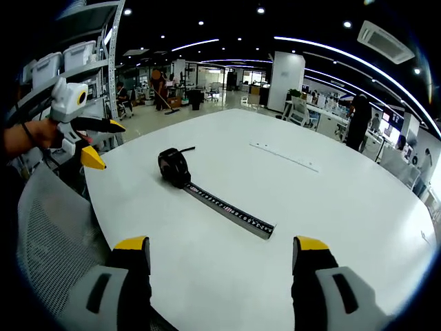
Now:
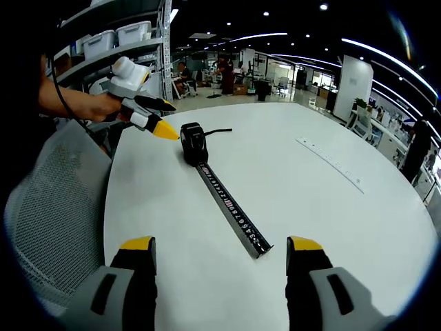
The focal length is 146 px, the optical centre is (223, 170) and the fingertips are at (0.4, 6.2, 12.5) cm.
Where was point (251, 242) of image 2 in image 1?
[259, 229]
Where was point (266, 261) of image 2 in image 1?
[274, 238]
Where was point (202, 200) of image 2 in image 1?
[204, 214]
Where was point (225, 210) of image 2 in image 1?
[228, 215]
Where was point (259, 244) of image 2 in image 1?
[265, 228]
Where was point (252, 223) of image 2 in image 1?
[254, 217]
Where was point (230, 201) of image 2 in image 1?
[228, 207]
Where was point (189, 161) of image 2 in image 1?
[176, 185]
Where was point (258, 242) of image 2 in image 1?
[264, 227]
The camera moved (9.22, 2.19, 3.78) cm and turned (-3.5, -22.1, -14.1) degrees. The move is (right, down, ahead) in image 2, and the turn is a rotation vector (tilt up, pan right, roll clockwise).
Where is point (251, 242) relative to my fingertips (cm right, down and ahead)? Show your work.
Match in image 1: (259, 229)
Lens distortion: small
Corrected for the turn = (259, 229) rotated by (3.5, 22.1, 14.1) degrees = (308, 243)
Parallax in x = 308 - 251 = 57 px
Pixels from centre = 308 - 223 = 85 px
Depth = (focal length * move right - pixels from centre * move ahead) / parallax = (146 * 9.22 - 85 * 3.78) / 57 = (1346.12 - 321.3) / 57 = 1024.82 / 57 = 18.0 cm
Right of the camera ~ 3.9 cm
Down from the camera ~ 9.9 cm
From the fingertips = (right, down, depth) - fingertips = (3.9, 9.9, 18.0) - (0.4, 6.2, 12.5) = (3.5, 3.7, 5.5) cm
Is that point where the fingertips would close? no
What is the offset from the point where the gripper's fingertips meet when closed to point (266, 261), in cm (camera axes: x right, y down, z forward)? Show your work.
Match in image 1: (274, 238)
Lens distortion: significant, but it mostly cancels in the depth
Corrected for the turn = (274, 238) rotated by (3.5, 22.1, 14.1) degrees = (324, 261)
Parallax in x = 324 - 266 = 58 px
Pixels from centre = 324 - 223 = 101 px
Depth = (focal length * move right - pixels from centre * move ahead) / parallax = (146 * 9.22 - 101 * 3.78) / 58 = (1346.12 - 381.78) / 58 = 964.34 / 58 = 16.6 cm
Right of the camera ~ 6.0 cm
Down from the camera ~ 12.5 cm
From the fingertips = (right, down, depth) - fingertips = (6.0, 12.5, 16.6) - (0.4, 6.2, 12.5) = (5.6, 6.3, 4.1) cm
Is that point where the fingertips would close? no
